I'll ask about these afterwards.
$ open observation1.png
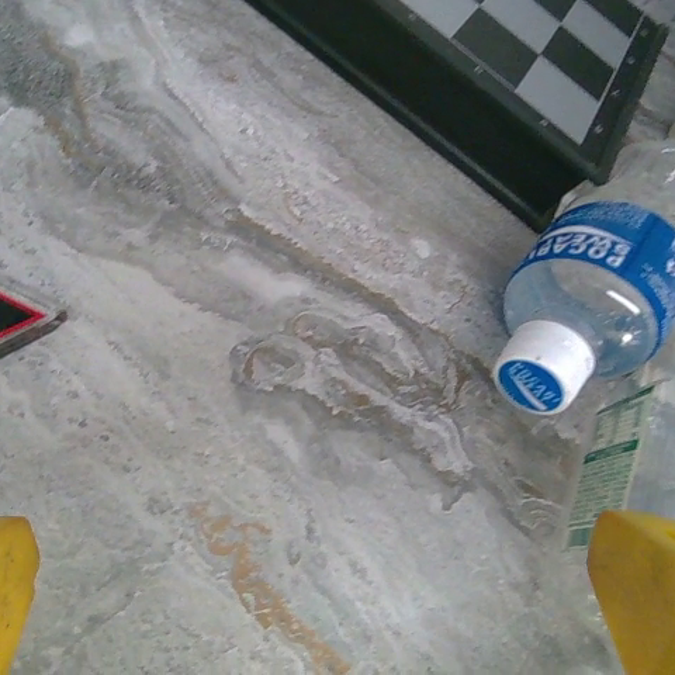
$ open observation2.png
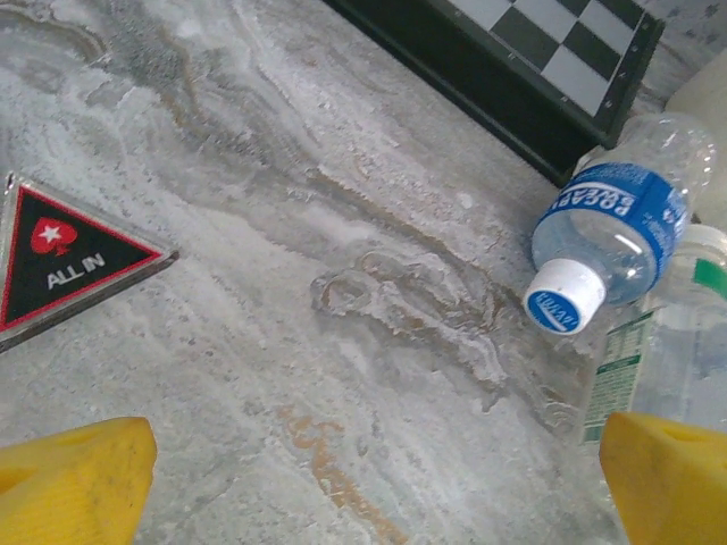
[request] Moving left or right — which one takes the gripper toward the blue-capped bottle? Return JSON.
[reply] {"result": "right"}
